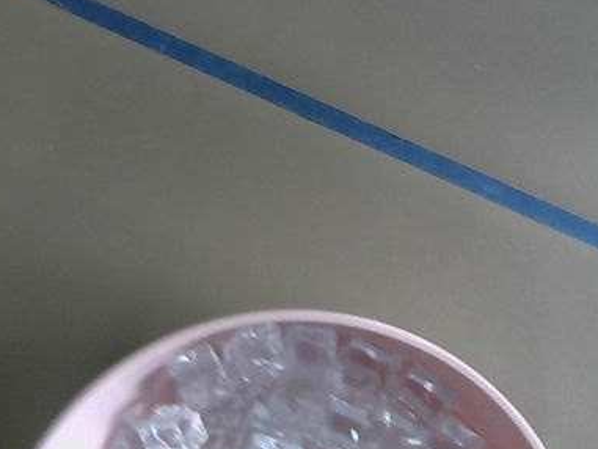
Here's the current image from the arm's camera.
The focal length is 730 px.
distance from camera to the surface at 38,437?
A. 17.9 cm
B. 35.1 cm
B
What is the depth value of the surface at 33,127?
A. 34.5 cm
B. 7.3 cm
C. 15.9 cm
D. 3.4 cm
A
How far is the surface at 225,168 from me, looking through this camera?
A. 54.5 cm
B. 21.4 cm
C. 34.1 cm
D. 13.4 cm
C
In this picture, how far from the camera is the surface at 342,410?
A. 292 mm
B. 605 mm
A
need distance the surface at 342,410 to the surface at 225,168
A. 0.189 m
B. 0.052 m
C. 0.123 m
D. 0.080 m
C
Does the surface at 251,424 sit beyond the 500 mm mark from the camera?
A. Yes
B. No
B
